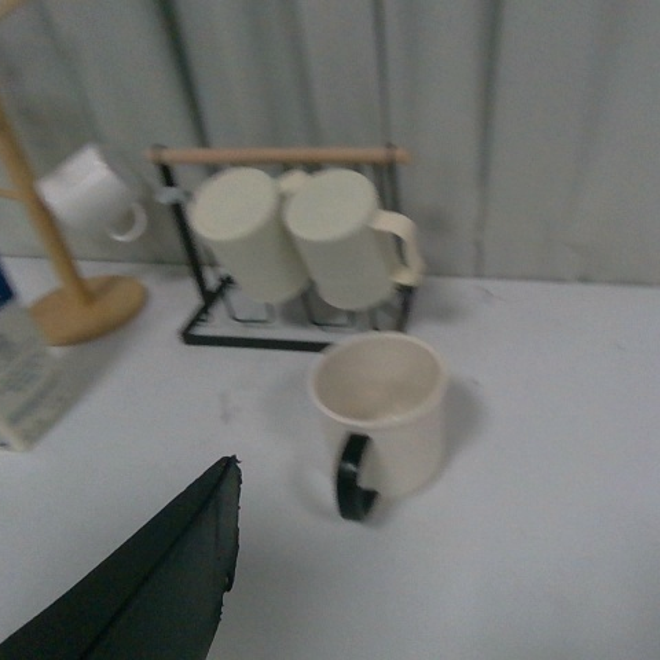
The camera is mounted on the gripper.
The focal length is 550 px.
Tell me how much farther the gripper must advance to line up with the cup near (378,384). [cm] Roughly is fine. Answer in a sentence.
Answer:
For the fingertips to be even with the cup near (378,384), the arm must advance 29 cm.
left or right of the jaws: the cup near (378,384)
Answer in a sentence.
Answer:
In the photo, the cup near (378,384) is found to the left of the gripper.
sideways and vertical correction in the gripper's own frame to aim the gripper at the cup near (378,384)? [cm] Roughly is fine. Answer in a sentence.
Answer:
To line the gripper up with the cup near (378,384) in its own frame, it should move 2 cm to the left and 18 cm down.
